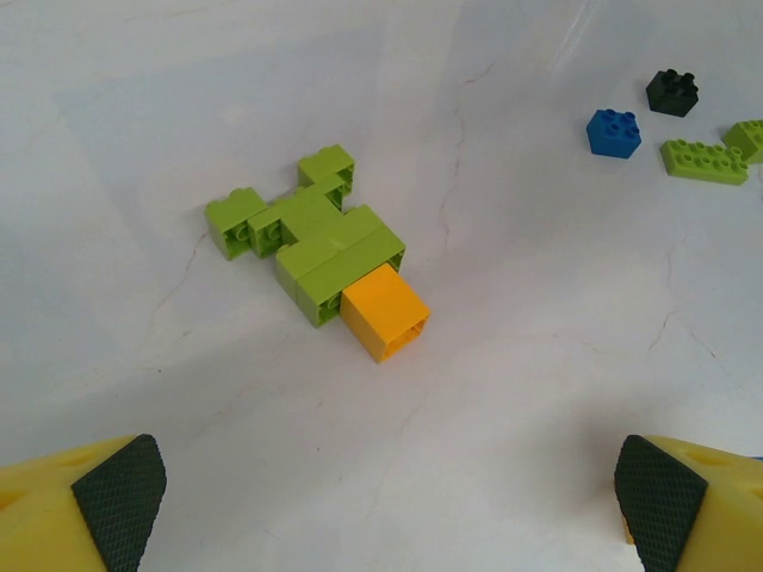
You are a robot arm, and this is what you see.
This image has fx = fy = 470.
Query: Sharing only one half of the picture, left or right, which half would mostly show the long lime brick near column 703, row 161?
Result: Right.
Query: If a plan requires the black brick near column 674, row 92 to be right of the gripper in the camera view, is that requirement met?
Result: Yes.
